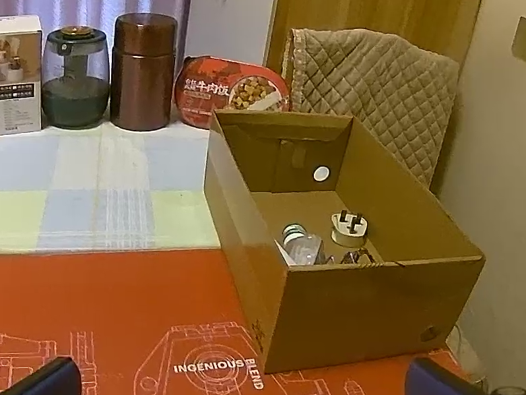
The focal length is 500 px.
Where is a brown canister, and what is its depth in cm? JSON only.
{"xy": [143, 73], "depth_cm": 81.6}
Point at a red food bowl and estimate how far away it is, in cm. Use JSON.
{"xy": [232, 89], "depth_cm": 87.4}
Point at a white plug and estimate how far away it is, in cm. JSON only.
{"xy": [349, 230], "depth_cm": 66.6}
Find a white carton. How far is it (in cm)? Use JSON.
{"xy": [3, 78], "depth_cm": 73.0}
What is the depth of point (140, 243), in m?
0.617
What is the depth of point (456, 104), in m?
1.150
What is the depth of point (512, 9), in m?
0.923
